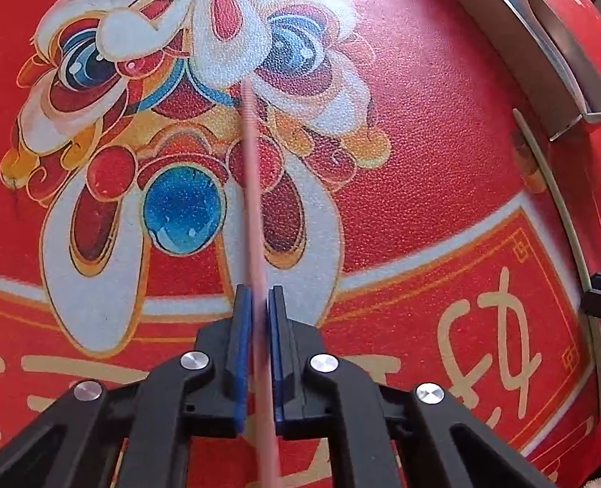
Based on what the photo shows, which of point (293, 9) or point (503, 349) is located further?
point (293, 9)

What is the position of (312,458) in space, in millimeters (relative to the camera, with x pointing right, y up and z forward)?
(8, -87, 122)

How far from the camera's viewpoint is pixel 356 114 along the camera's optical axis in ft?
0.539

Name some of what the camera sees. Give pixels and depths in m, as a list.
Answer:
- cartoon rabbit (181,18): 0.162 m
- desk (428,181): 0.162 m
- pink chopstick (252,181): 0.144 m

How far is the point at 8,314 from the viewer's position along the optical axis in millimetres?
109

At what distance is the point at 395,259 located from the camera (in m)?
0.148

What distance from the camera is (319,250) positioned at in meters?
0.143

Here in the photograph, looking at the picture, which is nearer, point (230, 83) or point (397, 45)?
point (230, 83)

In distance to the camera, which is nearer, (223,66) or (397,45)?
(223,66)

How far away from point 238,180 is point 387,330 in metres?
0.090

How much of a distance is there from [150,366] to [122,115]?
0.379 ft

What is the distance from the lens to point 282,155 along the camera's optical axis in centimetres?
15.1

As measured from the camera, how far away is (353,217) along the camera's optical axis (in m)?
0.150

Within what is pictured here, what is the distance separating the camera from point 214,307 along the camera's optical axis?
0.130m

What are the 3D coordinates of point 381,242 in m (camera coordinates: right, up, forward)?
(0.036, 0.000, 0.149)

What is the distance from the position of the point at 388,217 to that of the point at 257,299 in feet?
0.226

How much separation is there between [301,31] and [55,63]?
0.147 m

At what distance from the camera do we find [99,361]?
11.5 centimetres
